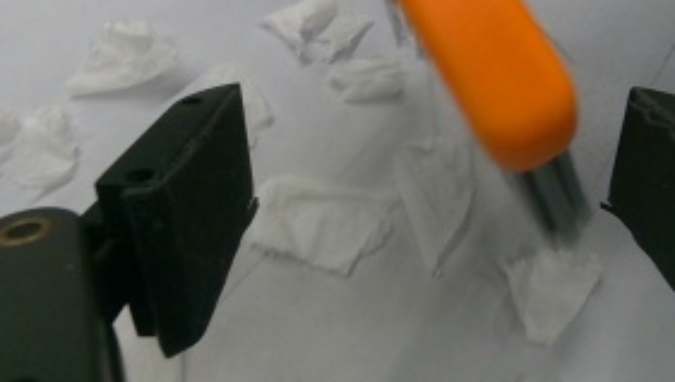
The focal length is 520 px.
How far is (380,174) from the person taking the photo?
223 mm

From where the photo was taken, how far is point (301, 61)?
0.271 metres

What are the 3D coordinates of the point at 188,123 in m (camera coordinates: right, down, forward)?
(-0.025, -0.012, 0.092)

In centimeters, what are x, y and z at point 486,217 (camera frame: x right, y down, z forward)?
(6.1, 1.1, 20.7)

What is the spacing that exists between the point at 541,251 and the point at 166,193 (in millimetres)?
159

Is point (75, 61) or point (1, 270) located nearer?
point (1, 270)

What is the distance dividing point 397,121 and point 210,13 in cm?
13.6

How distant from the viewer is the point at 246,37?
28.6 cm

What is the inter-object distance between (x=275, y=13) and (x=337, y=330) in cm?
19.0

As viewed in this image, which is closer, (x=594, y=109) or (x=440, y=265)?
(x=440, y=265)

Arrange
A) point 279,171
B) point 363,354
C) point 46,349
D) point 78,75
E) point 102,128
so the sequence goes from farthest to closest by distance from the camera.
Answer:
point 78,75 > point 102,128 > point 279,171 > point 363,354 > point 46,349

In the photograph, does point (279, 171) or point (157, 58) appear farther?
point (157, 58)

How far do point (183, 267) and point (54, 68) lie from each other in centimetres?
25.0

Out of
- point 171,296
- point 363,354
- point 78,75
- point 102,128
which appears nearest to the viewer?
point 171,296

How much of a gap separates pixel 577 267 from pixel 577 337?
26 mm

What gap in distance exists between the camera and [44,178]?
0.241 m

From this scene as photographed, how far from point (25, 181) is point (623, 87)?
0.278 m

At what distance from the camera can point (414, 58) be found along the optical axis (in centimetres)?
26.7

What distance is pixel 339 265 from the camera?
200 millimetres

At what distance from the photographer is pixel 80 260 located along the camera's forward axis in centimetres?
7.1

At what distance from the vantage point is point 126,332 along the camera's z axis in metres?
0.191

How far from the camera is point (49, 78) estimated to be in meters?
0.280

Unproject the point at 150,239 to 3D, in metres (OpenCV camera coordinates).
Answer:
(-0.026, 0.007, 0.077)
